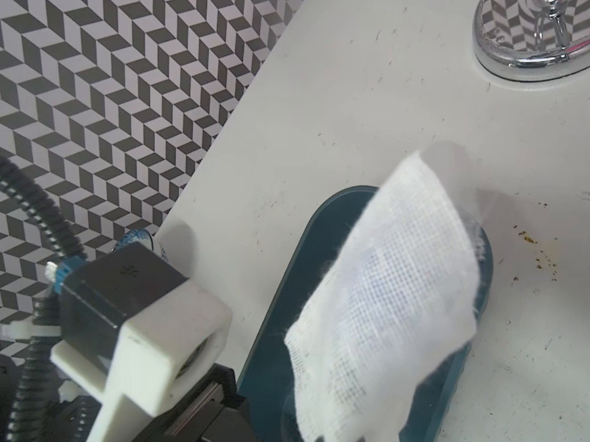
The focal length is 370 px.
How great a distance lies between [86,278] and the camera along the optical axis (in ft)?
0.379

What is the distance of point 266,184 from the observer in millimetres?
488

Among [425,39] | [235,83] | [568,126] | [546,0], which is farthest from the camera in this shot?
[235,83]

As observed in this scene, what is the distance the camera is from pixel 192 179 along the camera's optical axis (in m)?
0.587

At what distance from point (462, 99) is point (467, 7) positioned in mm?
124

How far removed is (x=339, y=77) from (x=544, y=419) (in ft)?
1.364

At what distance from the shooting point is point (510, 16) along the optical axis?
0.365 meters

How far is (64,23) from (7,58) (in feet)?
0.248

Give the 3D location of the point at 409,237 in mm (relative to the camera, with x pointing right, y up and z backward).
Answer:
(26, -4, -79)

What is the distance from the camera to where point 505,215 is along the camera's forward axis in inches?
11.89

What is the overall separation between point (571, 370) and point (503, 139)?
0.628 ft

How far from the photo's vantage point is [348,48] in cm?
51.3

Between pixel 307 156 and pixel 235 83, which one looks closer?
pixel 307 156

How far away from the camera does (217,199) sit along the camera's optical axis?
0.533 m

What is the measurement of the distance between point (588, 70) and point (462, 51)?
12.4cm

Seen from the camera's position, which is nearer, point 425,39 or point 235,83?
point 425,39

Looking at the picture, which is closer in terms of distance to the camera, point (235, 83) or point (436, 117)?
point (436, 117)

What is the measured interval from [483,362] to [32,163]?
1.876 feet

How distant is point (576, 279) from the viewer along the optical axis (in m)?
0.254

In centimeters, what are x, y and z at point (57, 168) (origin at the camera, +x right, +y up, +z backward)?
(-32.4, 6.5, -52.5)

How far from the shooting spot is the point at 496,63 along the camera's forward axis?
361 millimetres

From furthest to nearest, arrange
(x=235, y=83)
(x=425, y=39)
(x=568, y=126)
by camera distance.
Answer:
(x=235, y=83)
(x=425, y=39)
(x=568, y=126)

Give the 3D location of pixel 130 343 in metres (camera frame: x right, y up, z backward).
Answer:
(-0.048, -0.034, -0.109)
